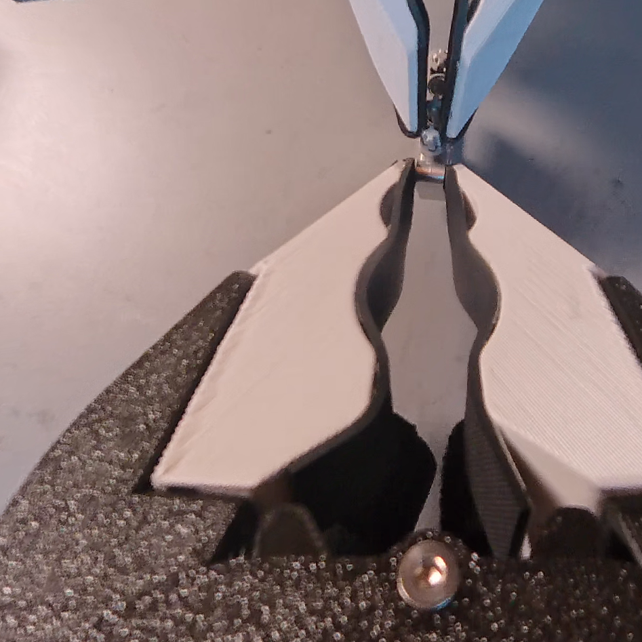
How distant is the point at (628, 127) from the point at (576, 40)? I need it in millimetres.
They're about 38 mm apart.
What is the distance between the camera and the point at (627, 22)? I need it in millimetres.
About 168 mm.
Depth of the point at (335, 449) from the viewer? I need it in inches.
Approximately 2.8 in.
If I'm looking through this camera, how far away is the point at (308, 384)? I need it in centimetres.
Approximately 8.1 cm.
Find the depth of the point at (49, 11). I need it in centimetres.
The depth is 19.6 cm.
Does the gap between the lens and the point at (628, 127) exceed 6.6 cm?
yes
